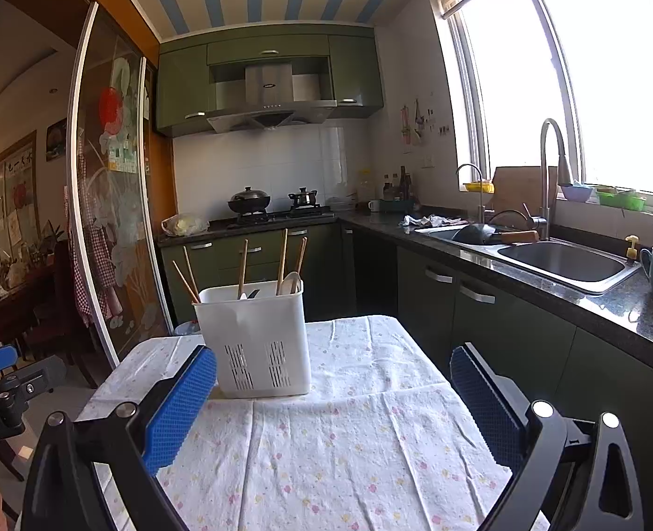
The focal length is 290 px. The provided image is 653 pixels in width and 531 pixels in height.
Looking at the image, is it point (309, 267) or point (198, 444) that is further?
point (309, 267)

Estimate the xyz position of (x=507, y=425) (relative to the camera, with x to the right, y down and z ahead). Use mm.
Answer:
(51, 45, 61)

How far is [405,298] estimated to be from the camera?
112.1 cm

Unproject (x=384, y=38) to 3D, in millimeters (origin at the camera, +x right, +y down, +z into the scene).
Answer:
(466, -1858, 1790)

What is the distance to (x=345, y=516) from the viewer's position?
194mm

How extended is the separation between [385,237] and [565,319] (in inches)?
34.17

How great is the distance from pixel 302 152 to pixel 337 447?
240.2 cm

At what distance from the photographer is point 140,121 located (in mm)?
1456

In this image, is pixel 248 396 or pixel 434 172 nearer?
pixel 248 396

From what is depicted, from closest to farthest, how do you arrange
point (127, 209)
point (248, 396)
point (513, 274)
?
1. point (248, 396)
2. point (513, 274)
3. point (127, 209)

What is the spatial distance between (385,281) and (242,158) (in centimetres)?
169.3

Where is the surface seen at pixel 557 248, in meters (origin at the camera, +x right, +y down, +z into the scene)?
(0.782, -0.061, 0.748)

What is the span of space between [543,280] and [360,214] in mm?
1606

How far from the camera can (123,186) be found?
132.4cm

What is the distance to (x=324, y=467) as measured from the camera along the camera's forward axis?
259 mm

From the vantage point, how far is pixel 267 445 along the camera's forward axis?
0.295 meters

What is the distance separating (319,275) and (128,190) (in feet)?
4.658

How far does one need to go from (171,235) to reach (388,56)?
84.72 inches

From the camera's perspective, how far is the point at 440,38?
1239 millimetres

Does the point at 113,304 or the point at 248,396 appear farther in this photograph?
the point at 113,304

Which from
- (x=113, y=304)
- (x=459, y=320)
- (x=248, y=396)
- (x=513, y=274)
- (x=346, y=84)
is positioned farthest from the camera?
(x=346, y=84)

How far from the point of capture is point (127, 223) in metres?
1.365

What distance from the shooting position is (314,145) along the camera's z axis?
237.4 centimetres
